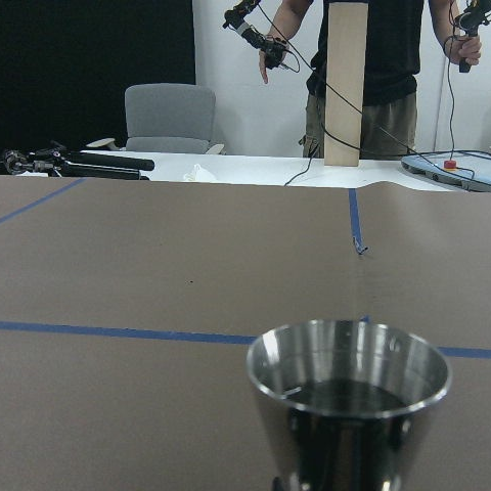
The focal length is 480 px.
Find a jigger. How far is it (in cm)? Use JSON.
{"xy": [348, 389], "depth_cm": 22.2}
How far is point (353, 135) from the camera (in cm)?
124.7
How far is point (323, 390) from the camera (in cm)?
22.1
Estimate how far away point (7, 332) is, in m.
0.333
